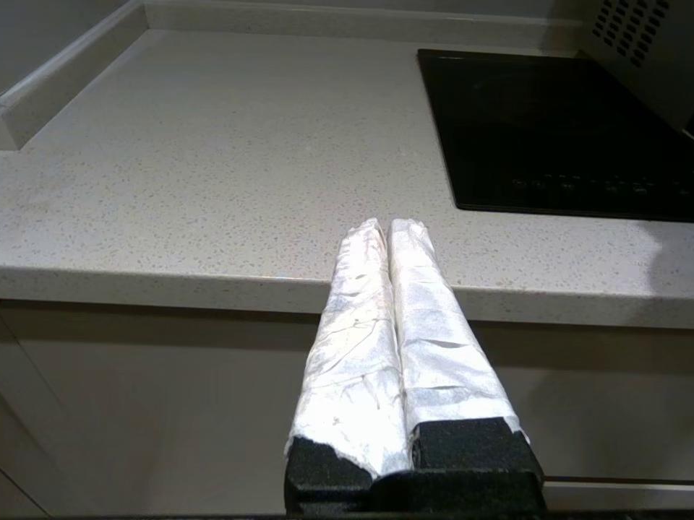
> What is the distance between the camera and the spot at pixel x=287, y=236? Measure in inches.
16.1 inches.
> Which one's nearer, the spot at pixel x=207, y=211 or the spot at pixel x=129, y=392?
The spot at pixel x=207, y=211.
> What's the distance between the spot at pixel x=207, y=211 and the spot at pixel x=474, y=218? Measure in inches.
9.7 inches.
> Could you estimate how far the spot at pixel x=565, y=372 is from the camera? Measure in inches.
18.8 inches.
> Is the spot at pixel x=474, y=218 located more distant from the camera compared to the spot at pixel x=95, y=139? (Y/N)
N.
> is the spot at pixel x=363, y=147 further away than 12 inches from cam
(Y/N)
Y.
